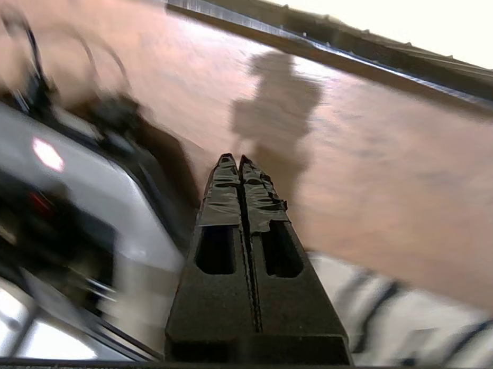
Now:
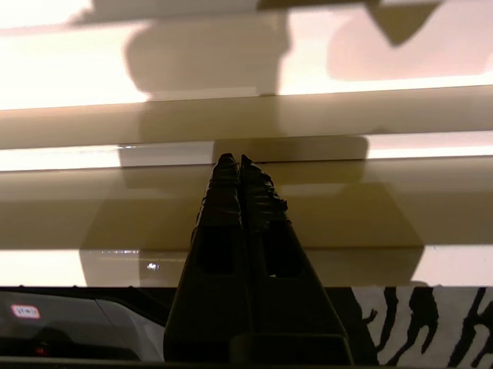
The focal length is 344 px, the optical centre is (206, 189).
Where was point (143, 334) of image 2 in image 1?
[136, 218]
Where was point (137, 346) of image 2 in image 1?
[125, 227]
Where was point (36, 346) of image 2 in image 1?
[38, 196]
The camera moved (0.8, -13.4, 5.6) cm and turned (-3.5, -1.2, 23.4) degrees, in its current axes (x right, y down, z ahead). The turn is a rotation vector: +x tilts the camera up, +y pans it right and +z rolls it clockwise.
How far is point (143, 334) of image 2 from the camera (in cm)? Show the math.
Match in image 1: (136, 218)
Lens distortion: small
Corrected for the turn = (136, 218) rotated by (3.5, 1.2, -23.4) degrees = (157, 221)
Disparity in y = 221 - 334 = -113 px
Pixels from centre = 221 - 189 = 32 px
Depth = (focal length * move down - pixels from centre * move ahead) / disparity = (344 * (-13.4) - 32 * 5.6) / (-113) = (-4609.6 - 179.2) / (-113) = -4788.8 / (-113) = 42.4 cm
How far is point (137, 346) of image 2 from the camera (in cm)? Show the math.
Match in image 1: (125, 227)
Lens distortion: small
Corrected for the turn = (125, 227) rotated by (3.5, 1.2, -23.4) degrees = (150, 234)
Disparity in y = 234 - 346 = -112 px
Pixels from centre = 234 - 189 = 45 px
Depth = (focal length * move down - pixels from centre * move ahead) / disparity = (344 * (-13.4) - 45 * 5.6) / (-112) = (-4609.6 - 252) / (-112) = -4861.6 / (-112) = 43.4 cm
